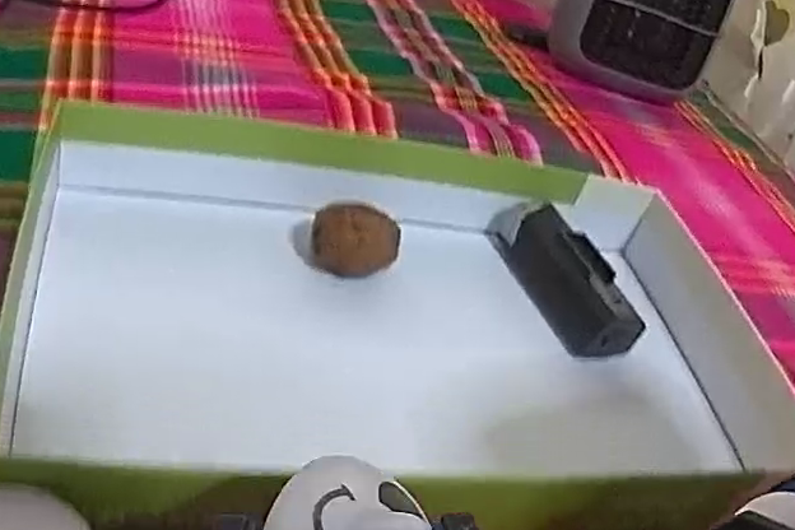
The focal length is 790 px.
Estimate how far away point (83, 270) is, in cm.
23.5
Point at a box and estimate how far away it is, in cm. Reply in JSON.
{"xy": [176, 361], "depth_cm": 22.0}
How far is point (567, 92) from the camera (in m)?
0.46
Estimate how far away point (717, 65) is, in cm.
66.3
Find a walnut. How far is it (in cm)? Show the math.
Location: (353, 240)
Edges: (310, 240), (399, 240)
Apparent size = 399 - 310 = 89 px
Actual size ≈ 2.9 cm
Distance from the camera = focal length * actual size / apparent size = 790 * 2.9 / 89 = 25.7 cm
